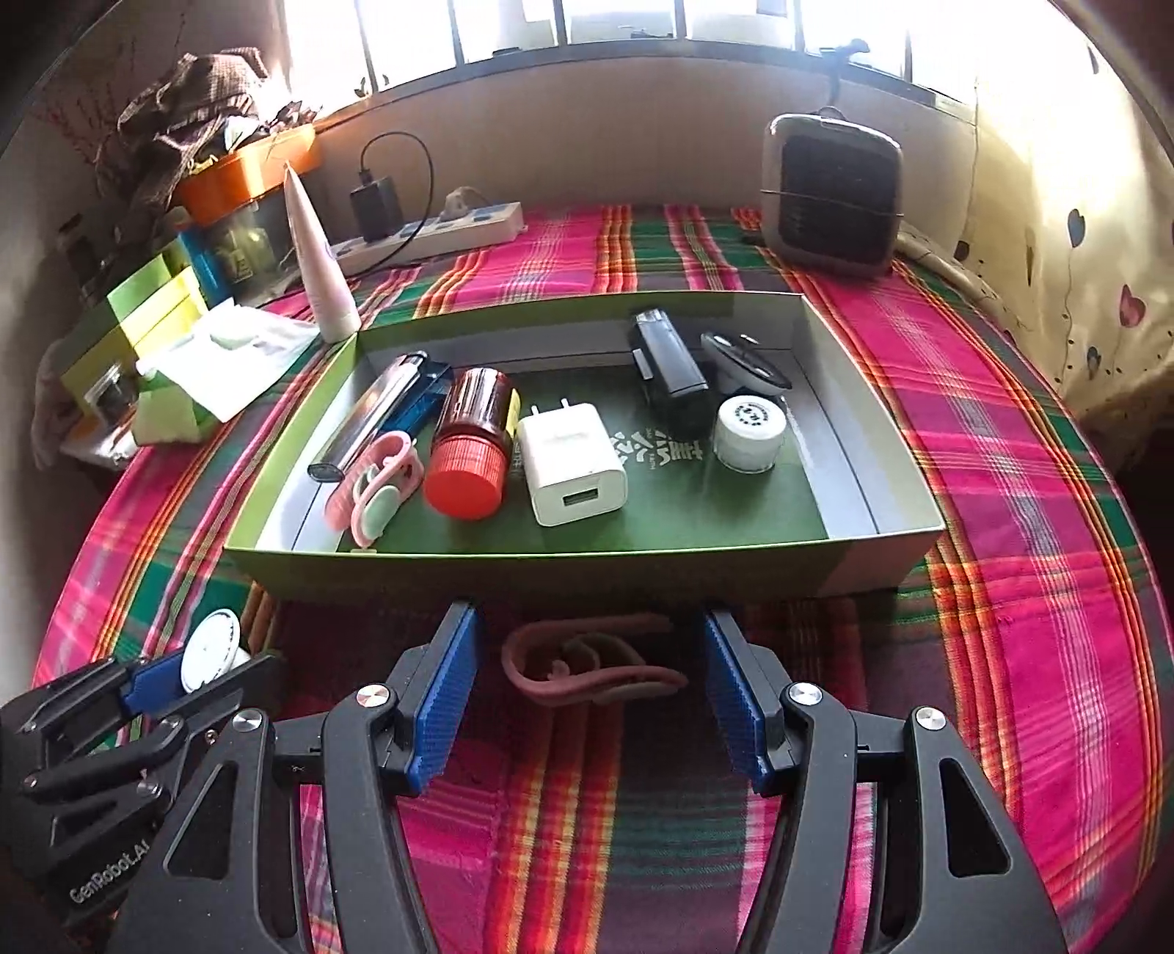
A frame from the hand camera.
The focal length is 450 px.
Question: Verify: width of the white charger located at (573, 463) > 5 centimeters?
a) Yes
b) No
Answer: b

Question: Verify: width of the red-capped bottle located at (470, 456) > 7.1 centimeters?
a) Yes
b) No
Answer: b

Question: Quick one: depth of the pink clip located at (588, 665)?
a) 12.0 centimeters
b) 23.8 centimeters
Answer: a

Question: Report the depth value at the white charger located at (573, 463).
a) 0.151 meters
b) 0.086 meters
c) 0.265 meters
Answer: a

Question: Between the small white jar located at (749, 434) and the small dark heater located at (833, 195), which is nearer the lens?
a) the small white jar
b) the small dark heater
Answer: a

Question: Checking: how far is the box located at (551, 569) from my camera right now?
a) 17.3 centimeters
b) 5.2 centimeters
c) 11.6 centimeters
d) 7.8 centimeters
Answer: c

